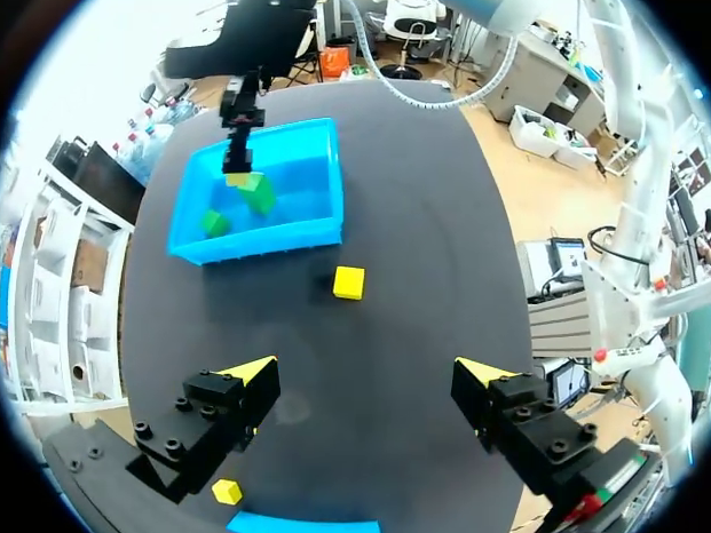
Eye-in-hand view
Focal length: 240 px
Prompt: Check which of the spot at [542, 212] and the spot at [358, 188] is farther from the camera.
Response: The spot at [542, 212] is further.

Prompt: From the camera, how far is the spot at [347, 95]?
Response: I'd say 402mm.

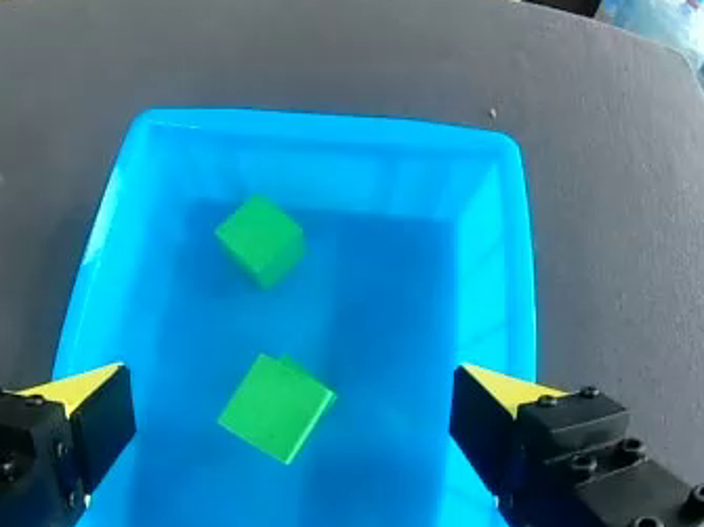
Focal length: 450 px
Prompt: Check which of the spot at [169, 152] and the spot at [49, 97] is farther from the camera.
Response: The spot at [49, 97] is further.

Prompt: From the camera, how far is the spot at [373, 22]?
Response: I'd say 292mm.

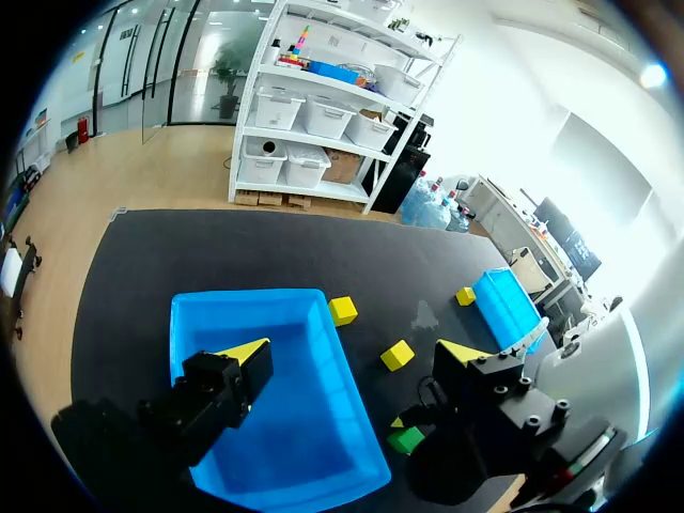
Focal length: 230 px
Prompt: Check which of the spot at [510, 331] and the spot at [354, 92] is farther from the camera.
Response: The spot at [354, 92] is further.

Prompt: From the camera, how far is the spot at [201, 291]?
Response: I'd say 254mm.

